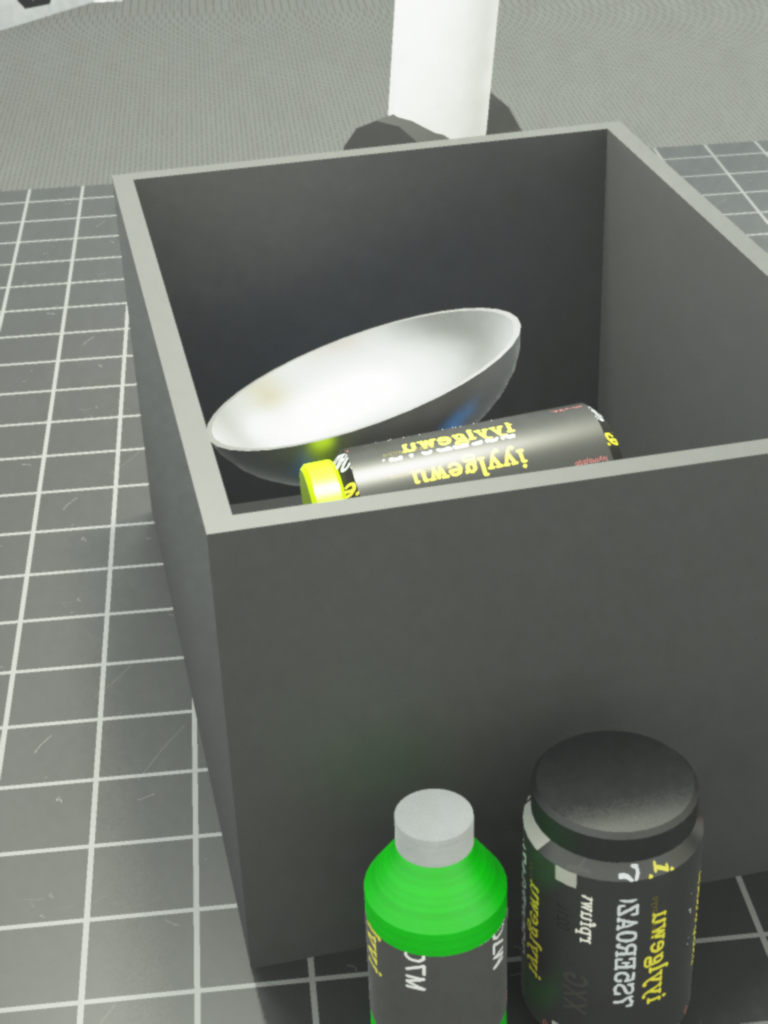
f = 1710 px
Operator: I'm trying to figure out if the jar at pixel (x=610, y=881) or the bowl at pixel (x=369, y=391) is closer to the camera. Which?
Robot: the jar
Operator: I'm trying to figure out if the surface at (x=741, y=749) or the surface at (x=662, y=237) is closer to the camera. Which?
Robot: the surface at (x=741, y=749)
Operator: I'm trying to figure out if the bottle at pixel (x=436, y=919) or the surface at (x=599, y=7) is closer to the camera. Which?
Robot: the bottle at pixel (x=436, y=919)
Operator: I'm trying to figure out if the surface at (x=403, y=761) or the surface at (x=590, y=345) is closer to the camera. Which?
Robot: the surface at (x=403, y=761)
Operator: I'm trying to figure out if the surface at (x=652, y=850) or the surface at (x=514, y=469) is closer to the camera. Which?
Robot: the surface at (x=652, y=850)
